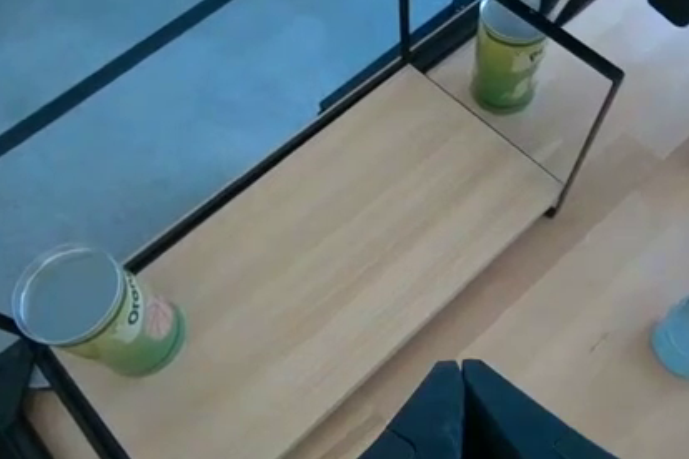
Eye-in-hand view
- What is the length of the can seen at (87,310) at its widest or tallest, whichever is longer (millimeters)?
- 116 mm.
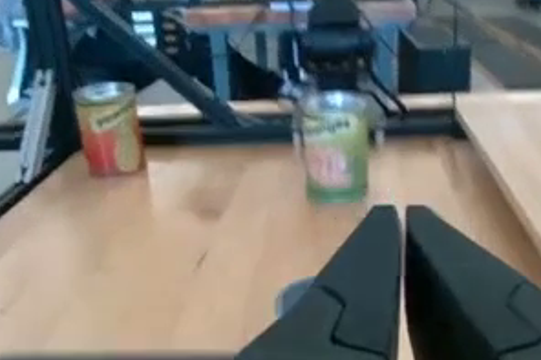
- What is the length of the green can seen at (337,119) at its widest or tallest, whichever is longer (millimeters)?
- 113 mm.
